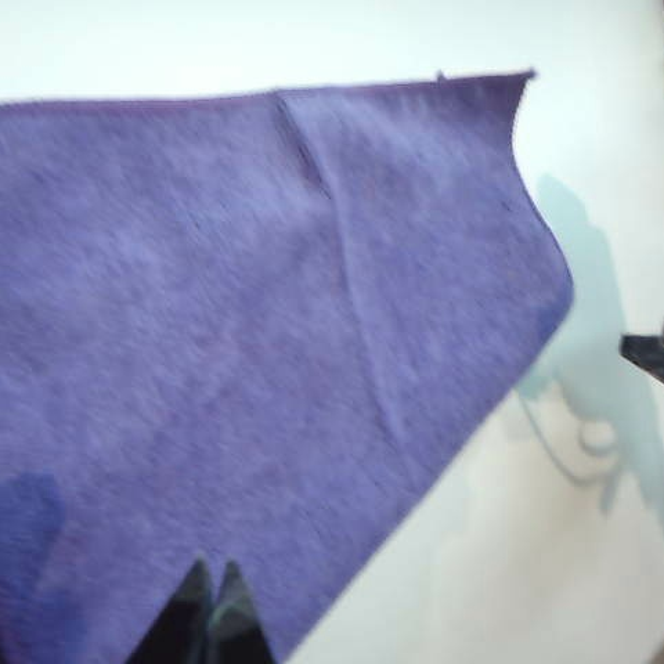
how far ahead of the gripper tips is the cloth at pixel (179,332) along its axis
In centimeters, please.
9.9
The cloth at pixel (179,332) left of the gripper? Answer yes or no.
Yes.
